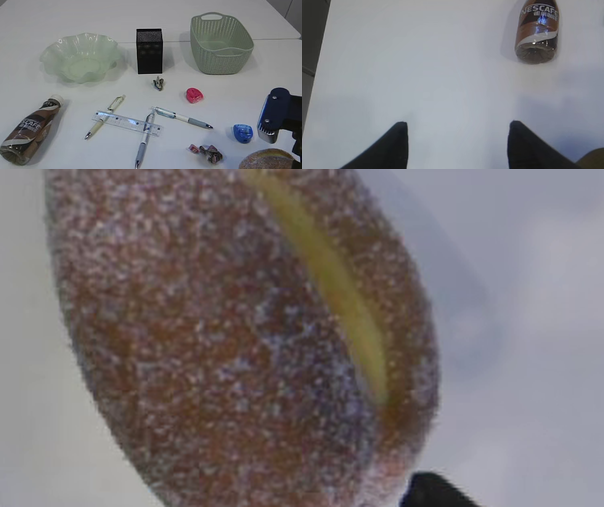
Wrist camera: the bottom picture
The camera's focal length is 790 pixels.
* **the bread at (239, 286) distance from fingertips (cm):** 3.4
